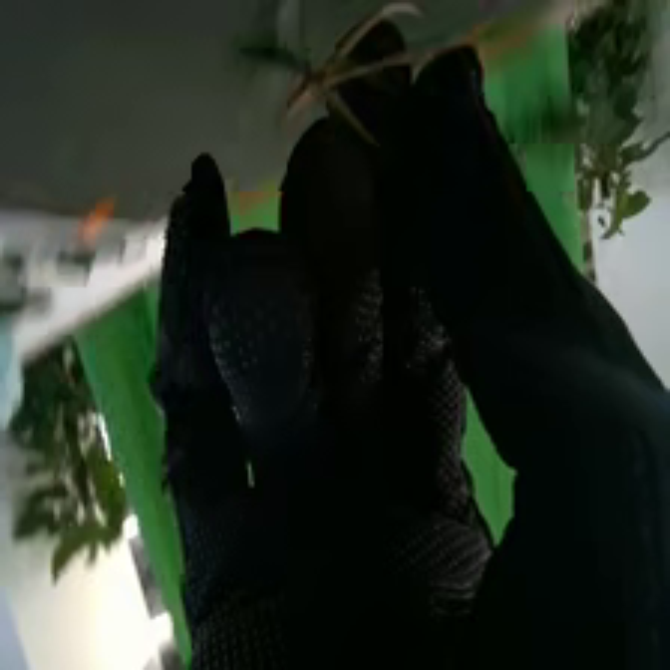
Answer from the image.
Depth reading at the spot at (34, 596)?
A) 7.2 feet B) 3.3 feet C) 1.5 feet
=> A
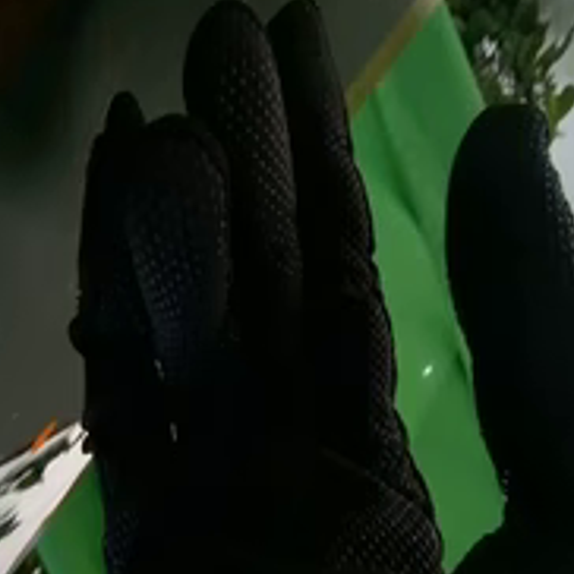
Depth reading at the spot at (7, 531)?
A) 0.5 feet B) 0.1 feet C) 1.0 feet D) 0.2 feet
=> C
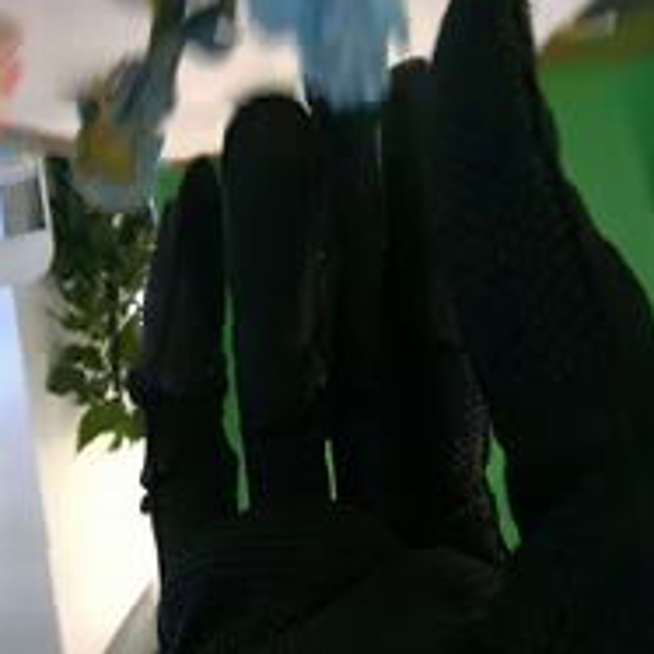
Depth reading at the spot at (8, 463)?
A) 7.3 feet B) 10.9 feet C) 5.0 feet
=> A
